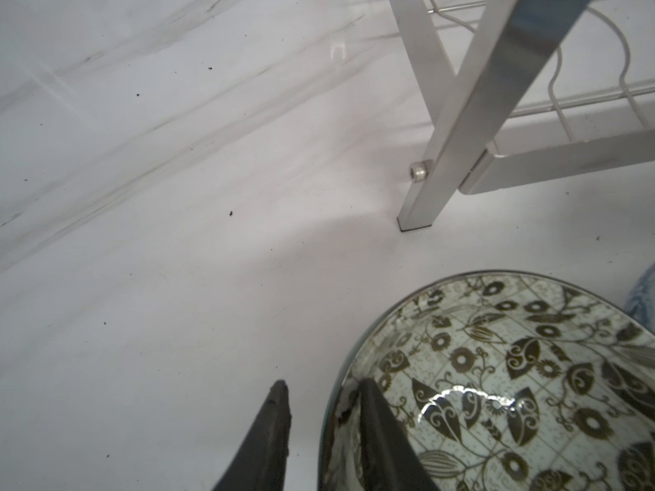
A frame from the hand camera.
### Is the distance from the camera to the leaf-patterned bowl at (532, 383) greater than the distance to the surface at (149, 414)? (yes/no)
no

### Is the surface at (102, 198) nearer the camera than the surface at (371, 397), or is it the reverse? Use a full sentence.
Checking the surface at (102, 198) against the surface at (371, 397), the one with less depth is the surface at (371, 397).

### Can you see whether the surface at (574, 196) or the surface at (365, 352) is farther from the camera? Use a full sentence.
Between the surface at (365, 352) and the surface at (574, 196), the one that lies farther from the camera is the surface at (574, 196).

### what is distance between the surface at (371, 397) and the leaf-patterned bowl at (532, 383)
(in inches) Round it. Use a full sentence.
Between the surface at (371, 397) and the leaf-patterned bowl at (532, 383), the distance is 3 inches.

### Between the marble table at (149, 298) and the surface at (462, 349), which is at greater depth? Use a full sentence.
Comparing the marble table at (149, 298) with the surface at (462, 349), the object at greater depth is the marble table at (149, 298).

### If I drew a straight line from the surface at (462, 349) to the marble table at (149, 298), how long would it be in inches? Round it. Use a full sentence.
Measured in 3D, the distance from the surface at (462, 349) to the marble table at (149, 298) is 7 inches.

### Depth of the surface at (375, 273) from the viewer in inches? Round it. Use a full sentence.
The distance between the lens and the surface at (375, 273) is 7 inches.

